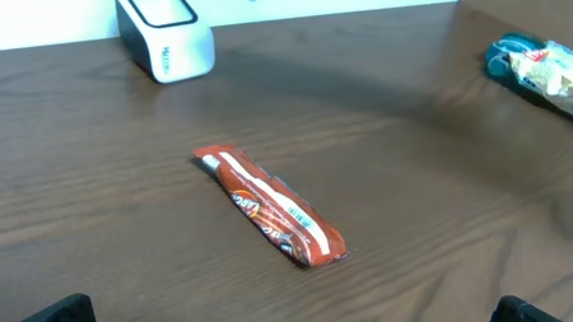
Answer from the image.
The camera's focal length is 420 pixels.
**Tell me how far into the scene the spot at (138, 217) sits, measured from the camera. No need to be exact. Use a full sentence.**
Relative to the camera, the spot at (138, 217) sits at a depth of 14 inches.

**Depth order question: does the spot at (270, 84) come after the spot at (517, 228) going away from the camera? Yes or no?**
yes

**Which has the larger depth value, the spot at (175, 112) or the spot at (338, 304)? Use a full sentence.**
When the spot at (175, 112) and the spot at (338, 304) are compared by camera distance, the farther is the spot at (175, 112).

